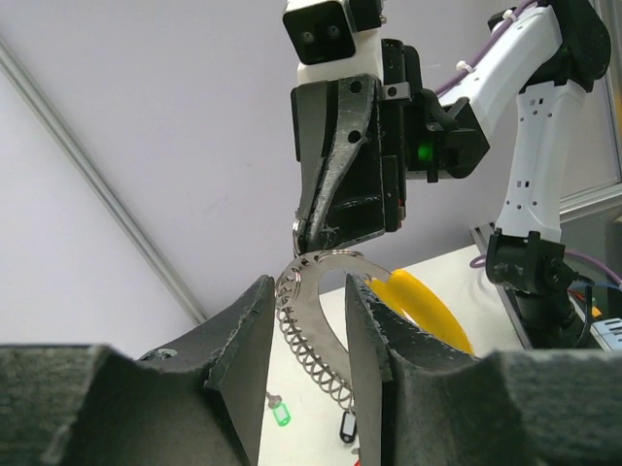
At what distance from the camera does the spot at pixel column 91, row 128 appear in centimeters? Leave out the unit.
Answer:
82.6
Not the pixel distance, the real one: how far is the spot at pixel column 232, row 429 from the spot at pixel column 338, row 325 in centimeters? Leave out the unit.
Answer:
69.1
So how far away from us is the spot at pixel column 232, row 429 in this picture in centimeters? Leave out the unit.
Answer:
7.0
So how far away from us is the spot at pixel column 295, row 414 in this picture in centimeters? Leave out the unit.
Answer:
60.3
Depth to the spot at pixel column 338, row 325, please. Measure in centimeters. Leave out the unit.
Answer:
74.4
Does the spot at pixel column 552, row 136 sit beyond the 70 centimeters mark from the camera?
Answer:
no
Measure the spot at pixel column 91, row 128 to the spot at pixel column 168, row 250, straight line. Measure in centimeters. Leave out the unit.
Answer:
32.6
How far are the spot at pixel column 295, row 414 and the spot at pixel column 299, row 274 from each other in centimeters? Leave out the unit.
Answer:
48.8
